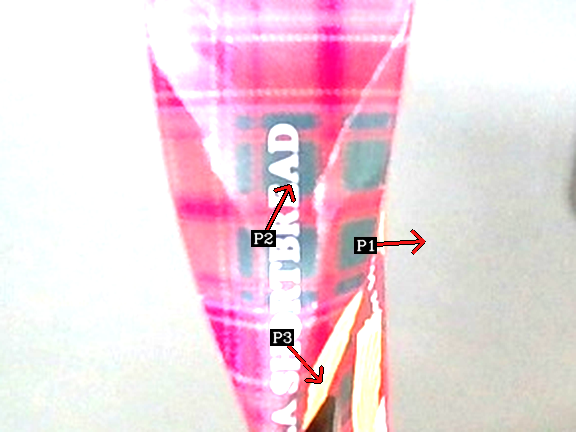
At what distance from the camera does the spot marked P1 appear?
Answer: 0.562 m
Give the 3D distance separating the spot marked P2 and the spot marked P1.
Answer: 0.455 m
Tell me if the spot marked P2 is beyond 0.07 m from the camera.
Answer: Yes
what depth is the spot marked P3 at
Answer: 0.132 m
